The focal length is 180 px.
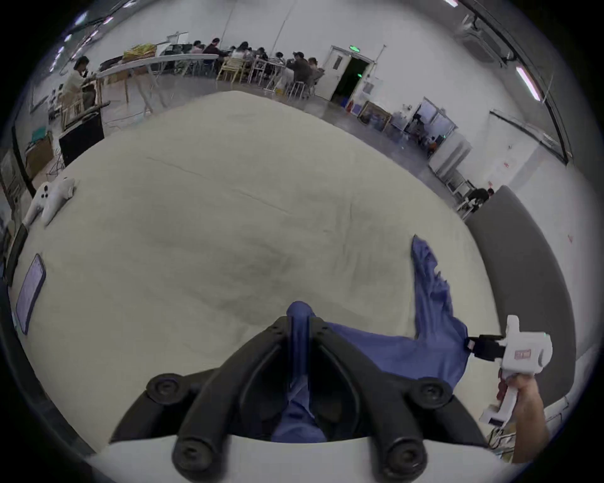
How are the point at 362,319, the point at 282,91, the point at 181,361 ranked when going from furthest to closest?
the point at 282,91
the point at 362,319
the point at 181,361

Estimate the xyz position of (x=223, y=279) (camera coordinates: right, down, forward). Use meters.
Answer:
(-0.111, 0.053, 0.235)

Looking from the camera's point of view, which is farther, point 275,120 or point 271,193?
point 275,120

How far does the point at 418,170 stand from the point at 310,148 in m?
4.668

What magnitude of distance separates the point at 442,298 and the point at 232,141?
741mm

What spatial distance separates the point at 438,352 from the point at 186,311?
51.0 centimetres

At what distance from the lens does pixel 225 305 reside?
216 mm

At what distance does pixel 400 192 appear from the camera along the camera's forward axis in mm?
668

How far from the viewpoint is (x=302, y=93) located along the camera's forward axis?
12.168ft

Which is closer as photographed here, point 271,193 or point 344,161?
point 271,193

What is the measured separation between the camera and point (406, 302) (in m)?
0.337

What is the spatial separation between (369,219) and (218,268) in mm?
374

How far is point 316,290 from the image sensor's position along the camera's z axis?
11.04 inches

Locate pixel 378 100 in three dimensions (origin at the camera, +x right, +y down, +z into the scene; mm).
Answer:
(2624, -4900, 4512)

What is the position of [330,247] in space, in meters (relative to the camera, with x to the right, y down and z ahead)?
(0.055, 0.011, 0.341)

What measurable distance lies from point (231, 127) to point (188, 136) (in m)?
0.155

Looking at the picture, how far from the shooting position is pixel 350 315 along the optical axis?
0.901 ft

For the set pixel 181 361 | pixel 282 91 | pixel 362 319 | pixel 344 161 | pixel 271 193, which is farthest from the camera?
pixel 282 91

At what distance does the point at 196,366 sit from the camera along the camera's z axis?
0.158 meters

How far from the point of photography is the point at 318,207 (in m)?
0.396

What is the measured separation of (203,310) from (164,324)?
0.194 ft

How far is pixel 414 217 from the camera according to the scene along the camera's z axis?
0.583 metres

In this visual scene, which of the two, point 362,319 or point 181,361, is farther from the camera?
point 362,319
